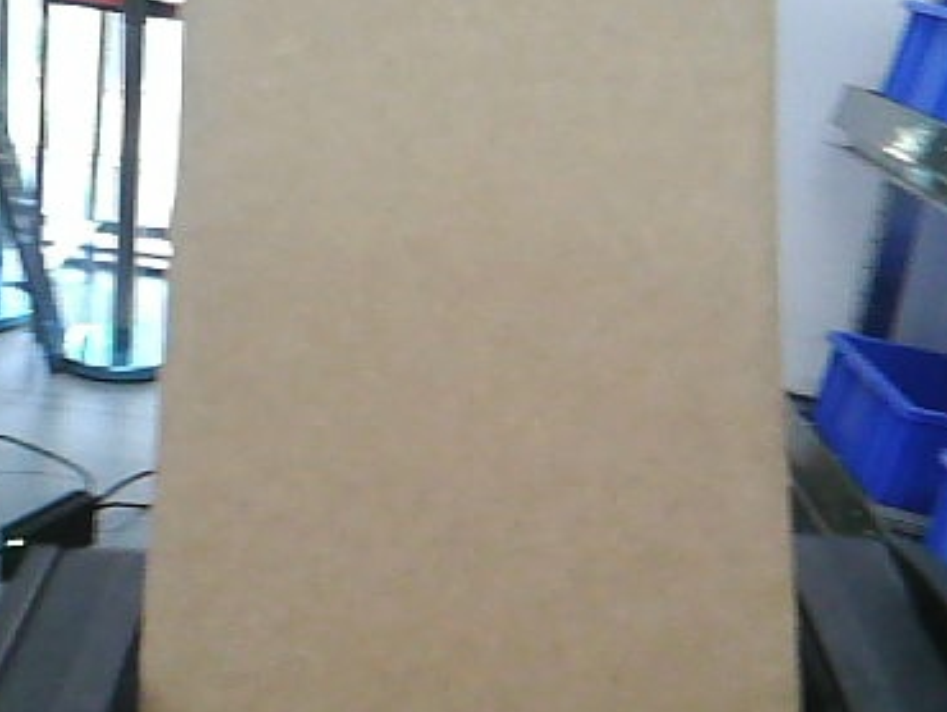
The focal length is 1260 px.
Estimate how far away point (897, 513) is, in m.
1.769
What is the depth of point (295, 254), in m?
0.091
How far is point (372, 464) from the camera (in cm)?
8.9
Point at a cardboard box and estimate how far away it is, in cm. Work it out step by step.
Location: (479, 218)
Edge pixels: (172, 322), (776, 322)
Span in the image = 776 - 172 = 604 px
Actual span ≈ 4.4 cm
Depth = focal length * actual span / span in the image = 1260 * 4.4 / 604 = 9.2 cm
